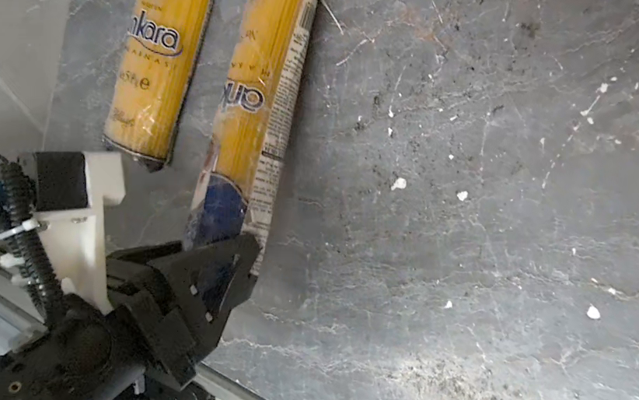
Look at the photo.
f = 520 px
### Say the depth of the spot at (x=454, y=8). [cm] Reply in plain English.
Close to 36.4 cm.

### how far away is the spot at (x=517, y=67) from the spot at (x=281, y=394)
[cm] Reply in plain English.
30.5 cm or so.

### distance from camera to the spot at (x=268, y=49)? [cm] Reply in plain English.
Maybe 40.6 cm.

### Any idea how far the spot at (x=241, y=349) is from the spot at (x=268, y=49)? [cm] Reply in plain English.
23.8 cm

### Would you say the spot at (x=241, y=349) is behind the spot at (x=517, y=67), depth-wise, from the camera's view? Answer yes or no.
Yes.

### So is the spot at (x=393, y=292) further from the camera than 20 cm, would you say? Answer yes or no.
Yes.

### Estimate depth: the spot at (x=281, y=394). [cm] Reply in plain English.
Estimated at 44.5 cm.

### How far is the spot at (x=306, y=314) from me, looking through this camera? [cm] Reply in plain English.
I'd estimate 43.4 cm.

